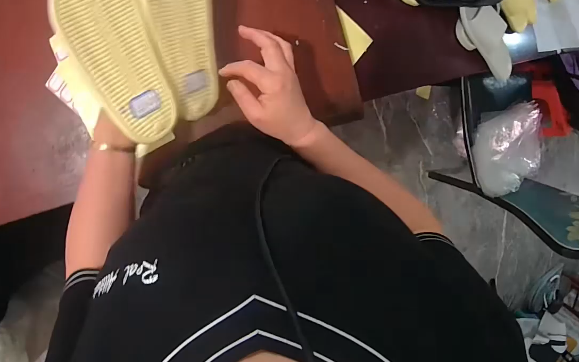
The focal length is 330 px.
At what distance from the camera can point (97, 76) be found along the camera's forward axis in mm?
296

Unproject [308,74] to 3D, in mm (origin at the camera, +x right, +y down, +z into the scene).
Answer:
(36, -190, 563)

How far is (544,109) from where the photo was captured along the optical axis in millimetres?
1288

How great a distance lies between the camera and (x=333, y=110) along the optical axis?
59.2 centimetres

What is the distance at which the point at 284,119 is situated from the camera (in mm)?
372

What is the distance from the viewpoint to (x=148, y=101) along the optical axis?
1.140 ft

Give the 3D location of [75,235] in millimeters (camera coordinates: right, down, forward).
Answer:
(-264, 73, 341)

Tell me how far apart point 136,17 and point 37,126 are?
0.344 m

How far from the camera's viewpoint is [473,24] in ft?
2.112

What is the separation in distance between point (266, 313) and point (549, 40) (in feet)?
4.168

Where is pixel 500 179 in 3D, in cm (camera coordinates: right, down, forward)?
(92.0, 1.0, 121.3)

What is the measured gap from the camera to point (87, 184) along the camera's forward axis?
33.8 cm

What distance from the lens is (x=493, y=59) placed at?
68.4cm

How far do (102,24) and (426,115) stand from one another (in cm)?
169.4

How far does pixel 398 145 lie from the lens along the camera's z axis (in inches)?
65.44

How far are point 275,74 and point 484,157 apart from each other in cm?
118.8
